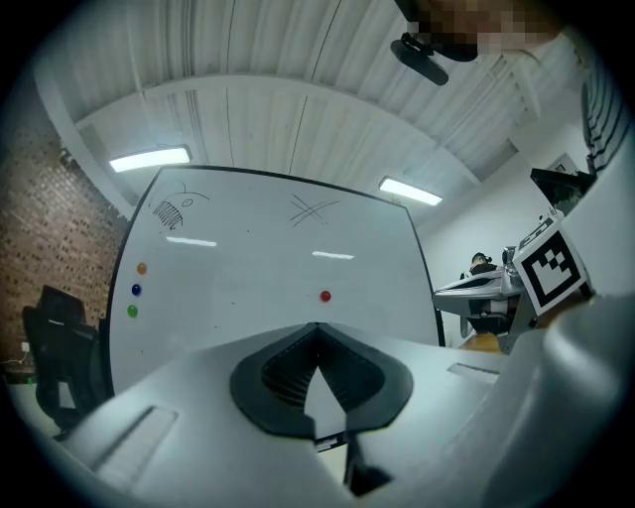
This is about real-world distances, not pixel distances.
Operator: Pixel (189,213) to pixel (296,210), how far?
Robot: 34.5 centimetres.
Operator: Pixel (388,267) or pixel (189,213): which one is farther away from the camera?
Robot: Pixel (388,267).
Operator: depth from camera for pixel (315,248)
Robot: 46.9 centimetres.
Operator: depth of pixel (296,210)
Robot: 49.9 centimetres.
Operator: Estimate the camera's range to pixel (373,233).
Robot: 58.6 centimetres.
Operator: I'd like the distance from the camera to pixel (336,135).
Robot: 146.8 centimetres.
